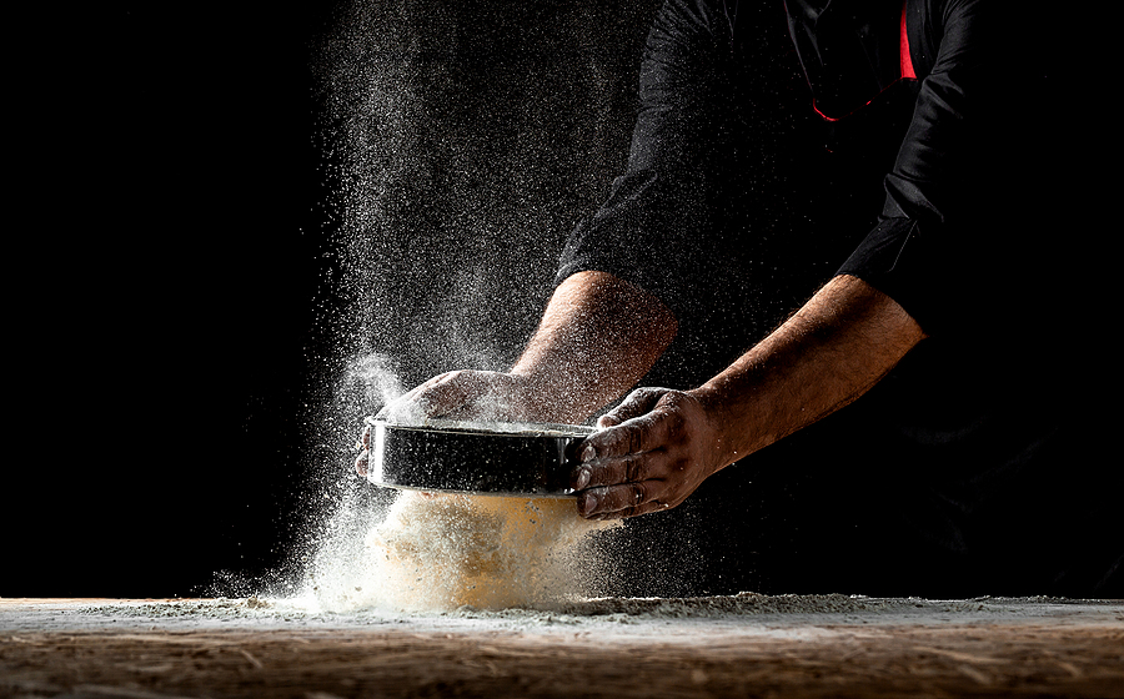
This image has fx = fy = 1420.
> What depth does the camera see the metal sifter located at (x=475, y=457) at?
about 1.2 metres
